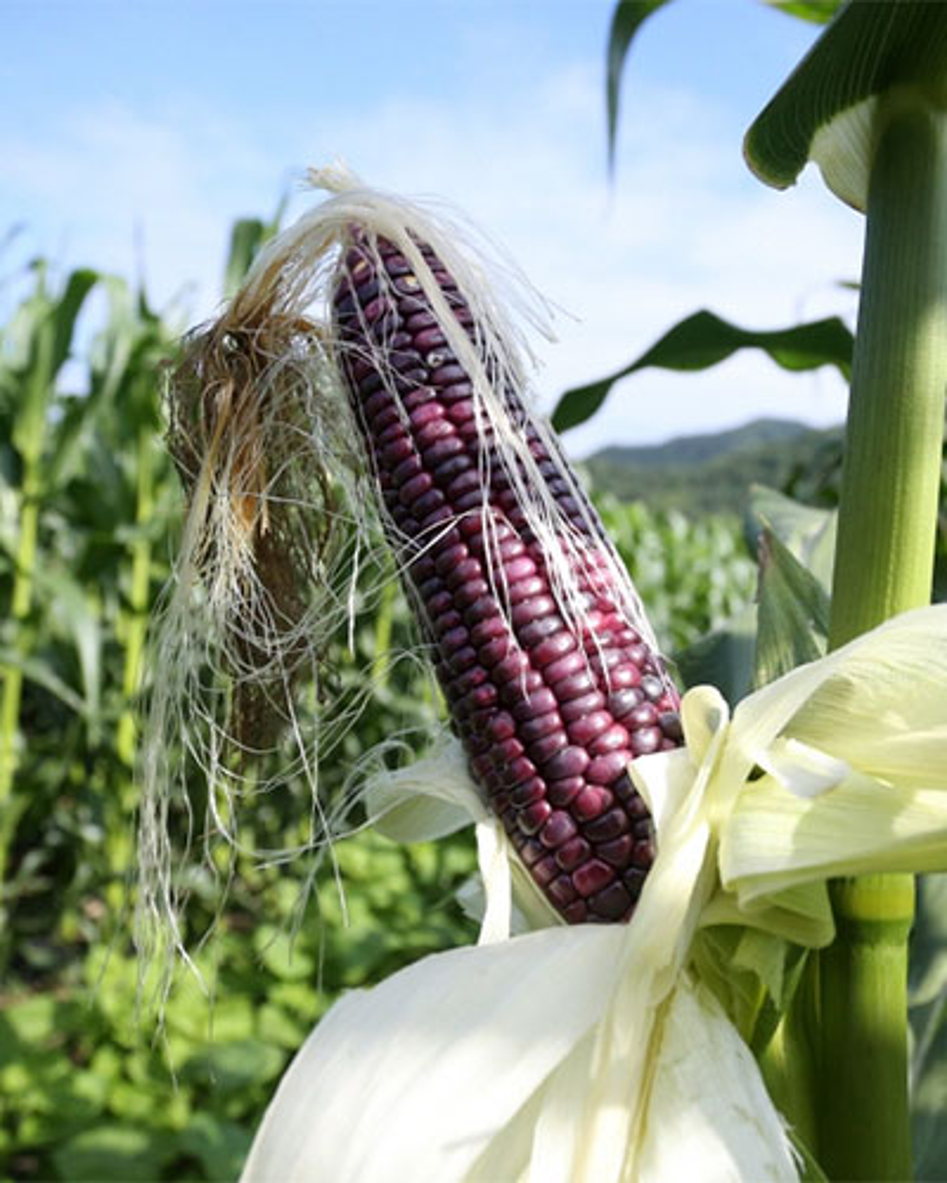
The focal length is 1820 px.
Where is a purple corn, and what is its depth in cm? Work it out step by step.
Location: (505, 597)
Edges: (358, 233), (628, 914)
Span in pixels = sqrt((628 - 358)^2 + (914 - 233)^2) = 733 px
Actual span: about 16.5 cm
Distance from the camera = focal length * actual span / span in pixels = 1820 * 16.5 / 733 = 41.0 cm
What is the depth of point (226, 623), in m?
0.436
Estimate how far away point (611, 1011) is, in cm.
38.5
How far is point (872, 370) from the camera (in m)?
0.387
